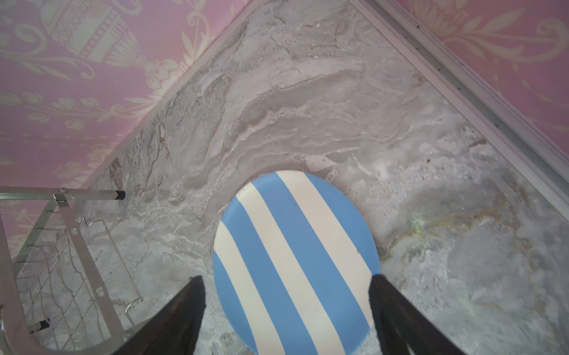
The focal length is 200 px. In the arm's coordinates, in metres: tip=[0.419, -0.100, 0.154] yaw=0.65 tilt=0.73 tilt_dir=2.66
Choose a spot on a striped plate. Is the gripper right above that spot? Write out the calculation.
Striped plate: at (297, 260)
Going straight down, the gripper lands at: (331, 246)
Gap right in the image ≈ -0.040 m
Gap up in the image ≈ -0.018 m
Image right, in the arm's axes = (cos(yaw), sin(yaw)) = (cos(0.65), sin(0.65)) = (0.796, 0.605)
Image up, in the arm's axes = (-sin(yaw), cos(yaw)) = (-0.605, 0.796)
Move = gap right · image right + gap up · image up = -0.040 · (0.796, 0.605) + (-0.018) · (-0.605, 0.796) = (-0.021, -0.039) m
Target = tip + move = (0.419, -0.100) + (-0.021, -0.039) = (0.398, -0.139) m
Distance to move = √((-0.021)² + (-0.039)²) = 0.044 m
Lined up (within 0.02 m)? 0.044 ≥ 0.02, so no
